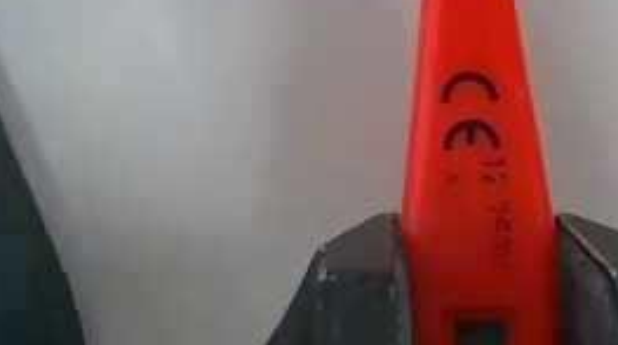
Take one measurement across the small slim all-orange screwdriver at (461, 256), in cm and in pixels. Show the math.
Physical size ≈ 1.4 cm
Edge pixels: (408, 258), (556, 253)
Size in the image = sqrt((556 - 408)^2 + (258 - 253)^2) = 148 px
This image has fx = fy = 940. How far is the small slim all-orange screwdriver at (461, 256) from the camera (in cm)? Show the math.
Distance = focal length * physical size / size in the image = 940 * 1.4 / 148 = 8.9 cm
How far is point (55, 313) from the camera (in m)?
0.093
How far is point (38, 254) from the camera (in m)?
0.095
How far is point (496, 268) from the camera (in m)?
0.088
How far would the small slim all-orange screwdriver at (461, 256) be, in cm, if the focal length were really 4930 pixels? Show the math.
Distance = focal length * physical size / size in the image = 4930 * 1.4 / 148 = 46.6 cm
